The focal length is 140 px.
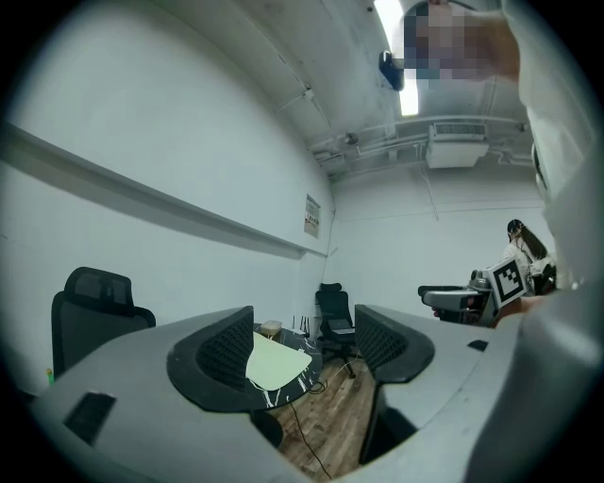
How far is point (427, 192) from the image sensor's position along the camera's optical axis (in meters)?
1.856

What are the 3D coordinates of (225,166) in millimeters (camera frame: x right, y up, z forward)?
(-577, 545, 899)

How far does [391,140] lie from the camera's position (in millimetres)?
1773

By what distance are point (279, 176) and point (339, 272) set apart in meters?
1.716

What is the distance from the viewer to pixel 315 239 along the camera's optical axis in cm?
207.0

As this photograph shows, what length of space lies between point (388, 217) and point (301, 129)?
1.925m

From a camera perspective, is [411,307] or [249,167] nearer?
[249,167]

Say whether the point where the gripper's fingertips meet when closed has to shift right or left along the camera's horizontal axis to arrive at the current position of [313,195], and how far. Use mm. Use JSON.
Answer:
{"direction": "right", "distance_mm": 147}

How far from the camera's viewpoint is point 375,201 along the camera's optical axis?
90.92 inches

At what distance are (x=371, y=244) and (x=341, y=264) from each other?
59.3 centimetres

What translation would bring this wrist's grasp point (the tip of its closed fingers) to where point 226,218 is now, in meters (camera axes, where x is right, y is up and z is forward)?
(-0.550, 0.210, 0.818)

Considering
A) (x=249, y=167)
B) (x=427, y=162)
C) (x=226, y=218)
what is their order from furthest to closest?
(x=427, y=162), (x=249, y=167), (x=226, y=218)

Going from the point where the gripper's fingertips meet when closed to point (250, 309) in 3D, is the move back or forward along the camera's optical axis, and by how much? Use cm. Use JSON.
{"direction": "back", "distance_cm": 2.7}

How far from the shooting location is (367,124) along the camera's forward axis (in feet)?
5.186

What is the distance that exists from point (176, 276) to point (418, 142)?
3.263 m

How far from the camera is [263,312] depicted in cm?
131.1

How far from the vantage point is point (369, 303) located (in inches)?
76.20

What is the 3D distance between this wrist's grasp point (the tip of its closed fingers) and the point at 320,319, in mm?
2347

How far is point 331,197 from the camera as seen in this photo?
8.956ft

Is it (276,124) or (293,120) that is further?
(293,120)

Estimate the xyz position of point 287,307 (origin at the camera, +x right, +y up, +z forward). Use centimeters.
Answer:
(-19.8, -81.7, 163.5)

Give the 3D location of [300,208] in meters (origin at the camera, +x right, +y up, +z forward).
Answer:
(-0.037, 0.408, 1.754)

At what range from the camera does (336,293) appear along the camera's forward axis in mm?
2106

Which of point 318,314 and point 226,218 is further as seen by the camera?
point 318,314

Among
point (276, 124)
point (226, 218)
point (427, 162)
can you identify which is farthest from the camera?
point (427, 162)

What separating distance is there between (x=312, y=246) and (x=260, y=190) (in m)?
1.082

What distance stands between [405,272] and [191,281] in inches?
96.78
